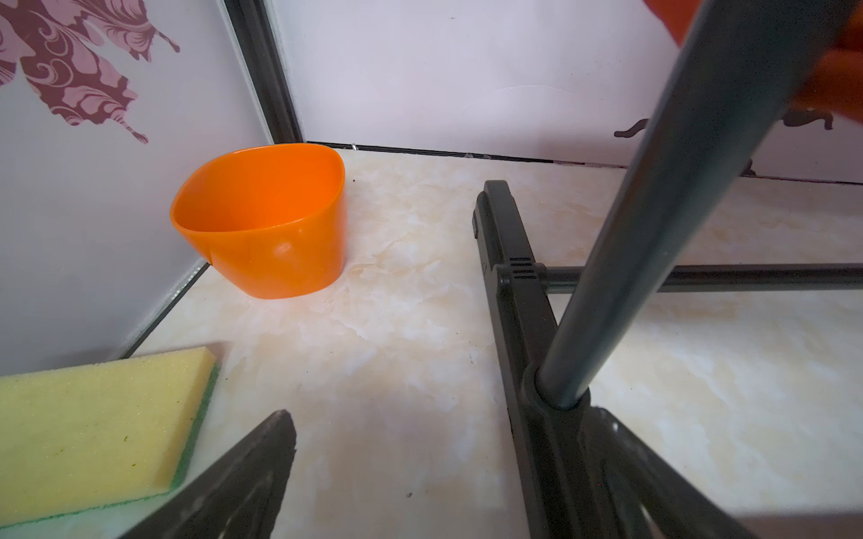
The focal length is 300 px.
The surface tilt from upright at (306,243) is 7 deg.
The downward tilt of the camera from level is 46 deg.
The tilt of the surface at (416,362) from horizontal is 0 deg.
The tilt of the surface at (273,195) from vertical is 13 deg.
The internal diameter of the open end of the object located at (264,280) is 110mm.
